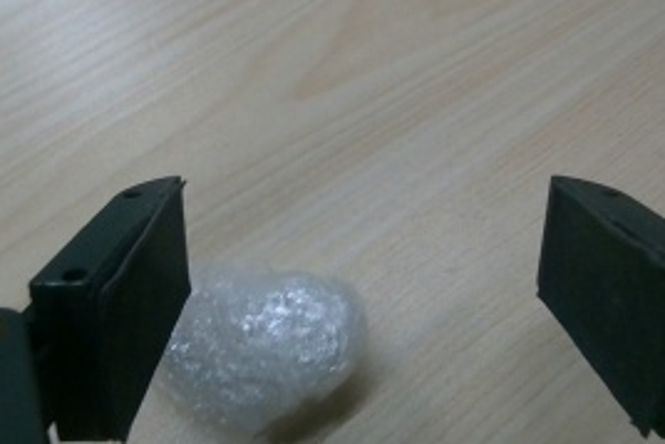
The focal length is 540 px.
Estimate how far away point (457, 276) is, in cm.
13.0
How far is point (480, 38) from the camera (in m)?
0.174
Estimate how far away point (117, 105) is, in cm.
17.2
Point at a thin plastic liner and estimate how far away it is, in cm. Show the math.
Position in the image: (269, 336)
Opposite edges: (236, 427), (293, 273)
Apparent size = sqrt((293 - 236)**2 + (427 - 273)**2) = 164 px
True size ~ 3.1 cm
Depth = focal length * true size / apparent size = 540 * 3.1 / 164 = 10.2 cm
